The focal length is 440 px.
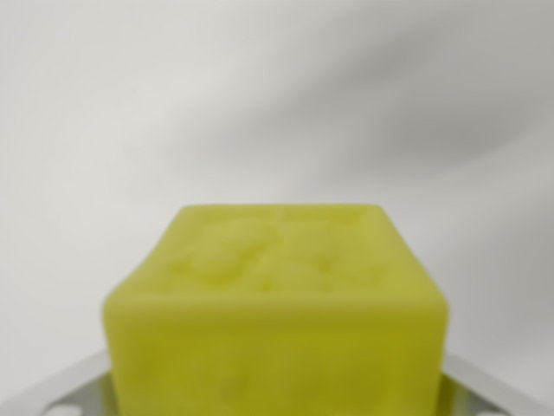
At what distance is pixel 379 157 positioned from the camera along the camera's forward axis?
0.264m

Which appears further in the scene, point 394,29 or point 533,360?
point 533,360

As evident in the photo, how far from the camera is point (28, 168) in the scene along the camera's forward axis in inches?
10.56

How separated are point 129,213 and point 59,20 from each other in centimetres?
11.5

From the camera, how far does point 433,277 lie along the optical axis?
0.286m

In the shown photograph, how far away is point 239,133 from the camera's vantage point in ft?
0.854

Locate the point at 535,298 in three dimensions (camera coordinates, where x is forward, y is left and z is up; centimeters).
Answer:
(29.1, -16.5, -5.9)

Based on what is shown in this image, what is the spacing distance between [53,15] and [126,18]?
0.041 metres

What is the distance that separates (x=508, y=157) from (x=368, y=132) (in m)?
0.085

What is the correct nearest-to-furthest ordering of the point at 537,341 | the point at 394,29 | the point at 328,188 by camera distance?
the point at 394,29
the point at 328,188
the point at 537,341

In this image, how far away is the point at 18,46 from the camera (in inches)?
9.75

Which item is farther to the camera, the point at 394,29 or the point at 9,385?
the point at 9,385

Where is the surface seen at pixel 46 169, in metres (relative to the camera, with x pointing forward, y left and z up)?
(0.268, 0.144, 0.024)

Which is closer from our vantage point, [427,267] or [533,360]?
[427,267]

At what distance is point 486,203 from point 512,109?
2.23 inches

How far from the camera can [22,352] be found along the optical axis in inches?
12.08

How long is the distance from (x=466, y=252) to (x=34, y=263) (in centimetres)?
27.8

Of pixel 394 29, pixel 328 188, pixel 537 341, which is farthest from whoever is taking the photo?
pixel 537 341

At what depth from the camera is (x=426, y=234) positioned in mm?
278

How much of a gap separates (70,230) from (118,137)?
7.0 centimetres

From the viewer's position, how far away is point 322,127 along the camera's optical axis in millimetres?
259

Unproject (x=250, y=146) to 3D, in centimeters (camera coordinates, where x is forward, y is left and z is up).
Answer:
(26.2, 2.0, 3.7)

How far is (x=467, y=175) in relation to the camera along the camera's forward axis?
0.874 ft
